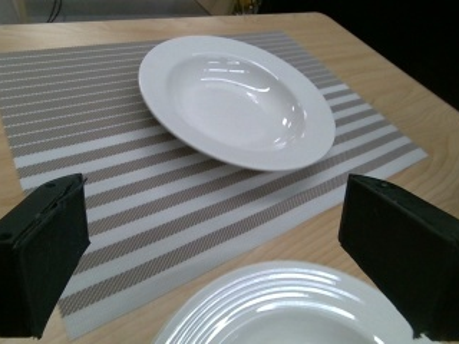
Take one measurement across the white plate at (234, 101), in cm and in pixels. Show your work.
True size ≈ 20.6 cm
Edges: (140, 64), (332, 141)
Apparent size = √((332 - 140)² + (141 - 64)²) = 207 px
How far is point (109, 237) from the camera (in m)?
0.231
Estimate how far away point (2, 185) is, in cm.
23.7
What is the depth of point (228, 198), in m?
0.280
